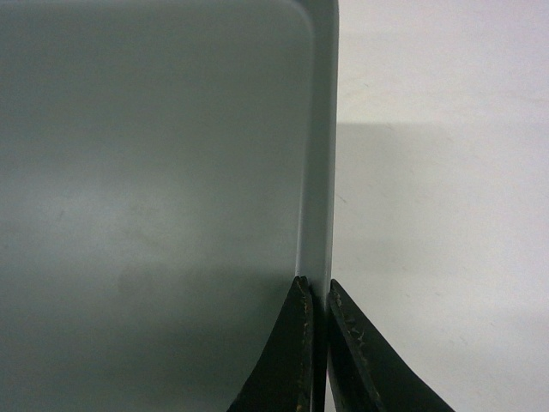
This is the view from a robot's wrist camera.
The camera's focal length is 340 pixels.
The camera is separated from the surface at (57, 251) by 4.4 inches.
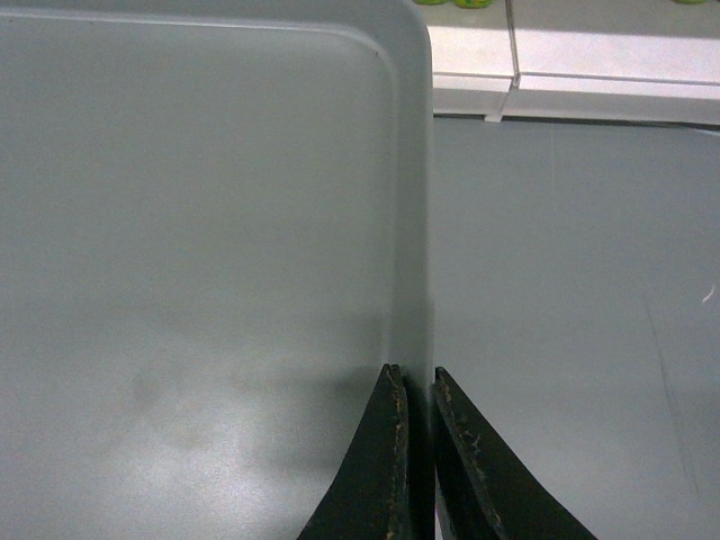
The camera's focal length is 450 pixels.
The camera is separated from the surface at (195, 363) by 4.2 inches.
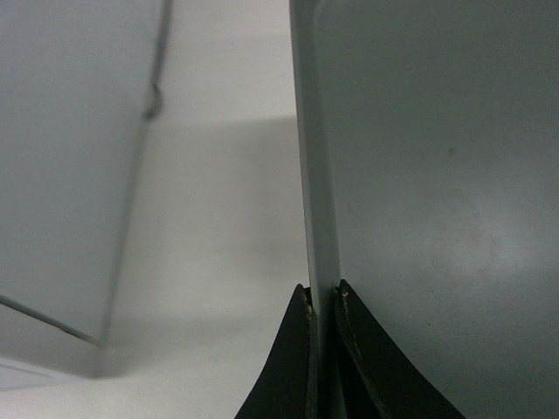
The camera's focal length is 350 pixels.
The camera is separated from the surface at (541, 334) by 3.8 inches.
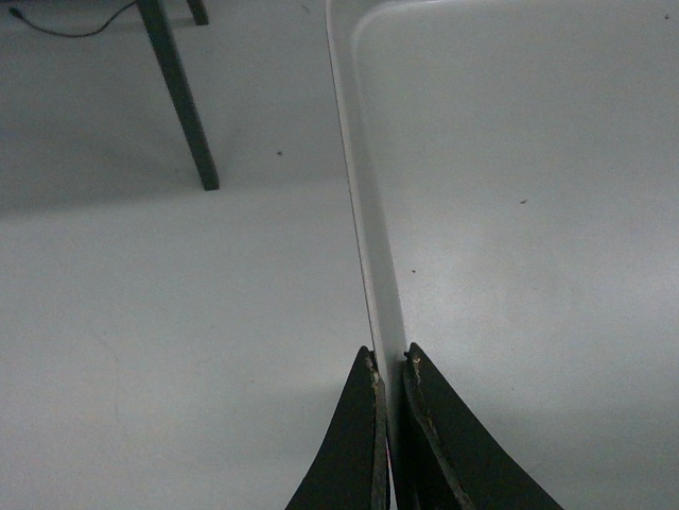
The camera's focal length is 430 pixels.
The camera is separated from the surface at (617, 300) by 4.4 inches.
